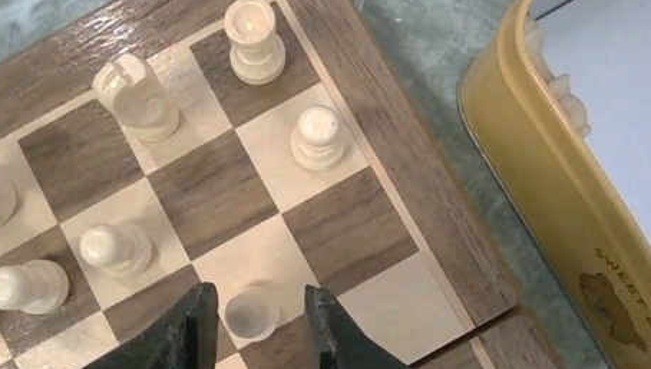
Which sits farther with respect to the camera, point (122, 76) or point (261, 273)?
point (261, 273)

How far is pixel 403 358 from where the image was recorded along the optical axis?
0.182 m

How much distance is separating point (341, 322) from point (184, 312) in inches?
1.26

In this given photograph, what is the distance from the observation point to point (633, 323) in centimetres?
18.1

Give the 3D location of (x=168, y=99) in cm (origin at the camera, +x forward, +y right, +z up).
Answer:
(18.1, -4.6, 2.5)

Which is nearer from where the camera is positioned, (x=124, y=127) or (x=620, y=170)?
(x=124, y=127)

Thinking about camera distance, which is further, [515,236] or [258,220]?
[515,236]

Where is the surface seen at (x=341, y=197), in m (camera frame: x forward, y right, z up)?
(0.189, 0.005, -0.004)

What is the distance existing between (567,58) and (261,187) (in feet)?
0.377

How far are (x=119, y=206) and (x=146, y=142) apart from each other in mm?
21

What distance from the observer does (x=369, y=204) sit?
0.189 meters

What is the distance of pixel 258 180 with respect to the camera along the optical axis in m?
0.189

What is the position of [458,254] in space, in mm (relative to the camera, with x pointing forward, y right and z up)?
(187, 39, -21)

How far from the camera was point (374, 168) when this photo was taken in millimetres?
190

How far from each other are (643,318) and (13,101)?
196 mm

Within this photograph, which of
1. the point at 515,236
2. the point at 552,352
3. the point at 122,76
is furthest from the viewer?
the point at 515,236

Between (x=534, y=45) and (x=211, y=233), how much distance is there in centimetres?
11.6

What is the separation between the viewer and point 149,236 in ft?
0.610

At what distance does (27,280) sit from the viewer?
16.1 cm

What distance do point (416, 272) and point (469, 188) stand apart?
0.045 meters

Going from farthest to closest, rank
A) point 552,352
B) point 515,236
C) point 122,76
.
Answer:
1. point 515,236
2. point 552,352
3. point 122,76

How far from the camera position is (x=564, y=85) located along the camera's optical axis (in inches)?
8.00

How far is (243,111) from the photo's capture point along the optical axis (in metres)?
0.192
